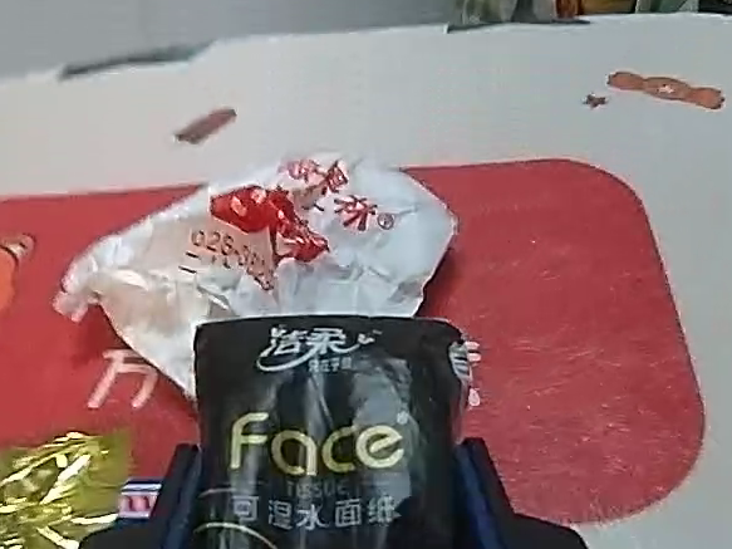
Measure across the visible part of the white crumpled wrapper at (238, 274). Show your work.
True size: about 12.8 cm
Edge pixels: (109, 322), (441, 200)
Size in the image = sqrt((441 - 109)^2 + (322 - 200)^2) = 354 px
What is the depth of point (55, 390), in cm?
26.7
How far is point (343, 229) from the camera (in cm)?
26.0
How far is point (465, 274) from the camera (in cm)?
27.9
